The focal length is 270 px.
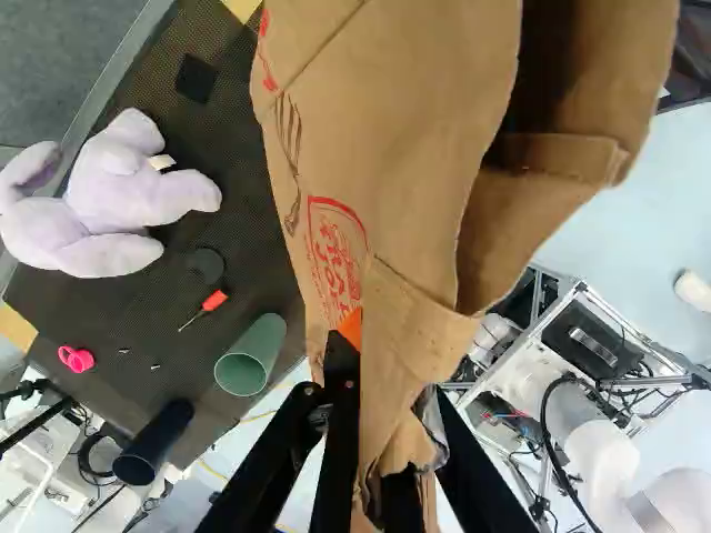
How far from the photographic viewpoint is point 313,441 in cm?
12.3

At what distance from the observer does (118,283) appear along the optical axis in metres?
0.578

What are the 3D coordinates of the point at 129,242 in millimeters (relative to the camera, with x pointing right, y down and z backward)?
(-408, -56, -452)

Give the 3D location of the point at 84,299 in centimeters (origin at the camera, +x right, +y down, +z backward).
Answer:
(-64.5, 5.6, -59.4)

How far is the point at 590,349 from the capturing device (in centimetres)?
71.7

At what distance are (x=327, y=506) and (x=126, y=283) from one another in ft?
2.359

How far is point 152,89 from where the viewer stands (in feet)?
1.523

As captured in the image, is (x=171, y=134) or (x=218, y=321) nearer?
(x=171, y=134)

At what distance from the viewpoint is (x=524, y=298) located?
2.822 feet

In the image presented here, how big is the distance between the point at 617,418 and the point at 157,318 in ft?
4.125

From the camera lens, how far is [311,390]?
124 millimetres

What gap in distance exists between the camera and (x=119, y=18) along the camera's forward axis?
411 millimetres

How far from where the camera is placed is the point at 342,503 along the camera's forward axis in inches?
3.20

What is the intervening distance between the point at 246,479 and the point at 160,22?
67.9cm

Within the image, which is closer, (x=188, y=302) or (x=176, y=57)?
(x=176, y=57)

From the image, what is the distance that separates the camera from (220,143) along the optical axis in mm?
496

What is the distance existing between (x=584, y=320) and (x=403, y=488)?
0.859 metres

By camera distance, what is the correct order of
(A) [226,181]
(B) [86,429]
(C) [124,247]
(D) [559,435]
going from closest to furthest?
(C) [124,247] → (A) [226,181] → (D) [559,435] → (B) [86,429]

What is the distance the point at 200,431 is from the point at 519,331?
3.103 feet

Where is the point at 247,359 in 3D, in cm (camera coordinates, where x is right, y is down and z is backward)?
(-22.3, 15.8, -49.8)

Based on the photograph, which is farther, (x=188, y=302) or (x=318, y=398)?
(x=188, y=302)

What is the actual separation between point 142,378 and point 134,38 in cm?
71.1

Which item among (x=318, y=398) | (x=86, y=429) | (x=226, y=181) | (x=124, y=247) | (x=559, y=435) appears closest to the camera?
(x=318, y=398)
